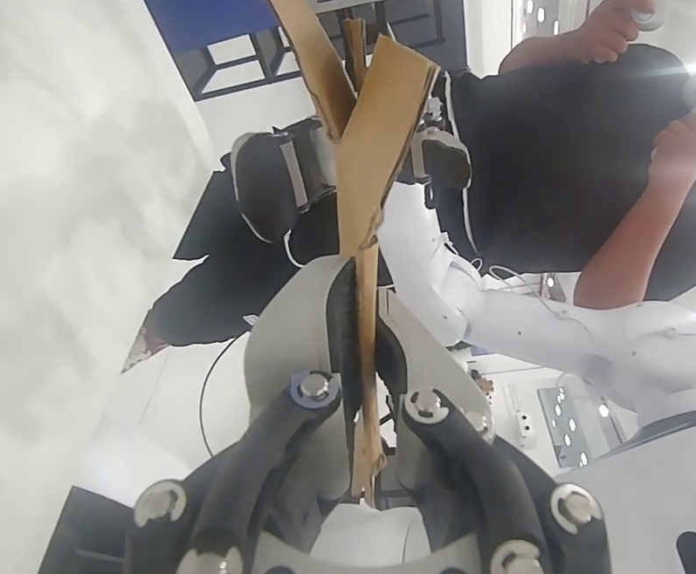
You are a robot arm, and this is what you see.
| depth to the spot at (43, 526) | 9.7 inches. |
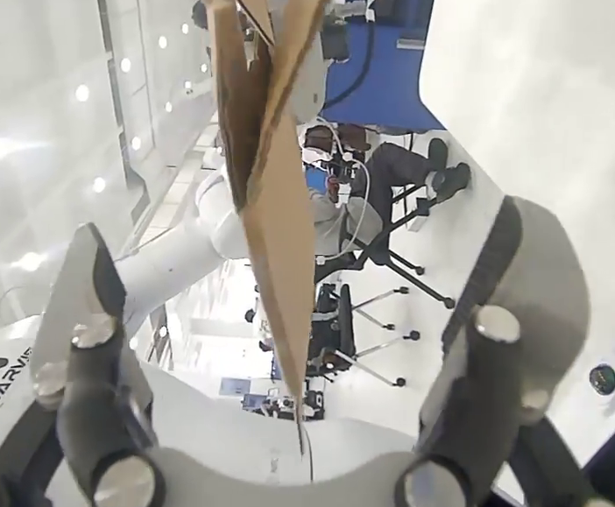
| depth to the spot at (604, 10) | 12.0 inches. |
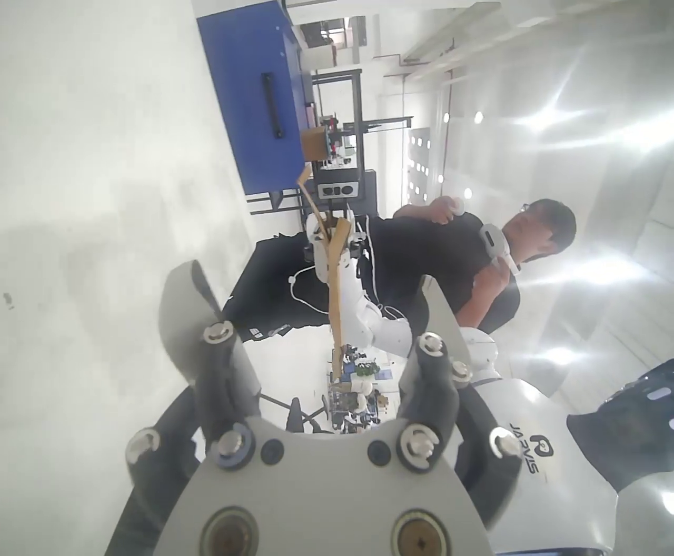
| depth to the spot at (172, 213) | 13.8 inches. |
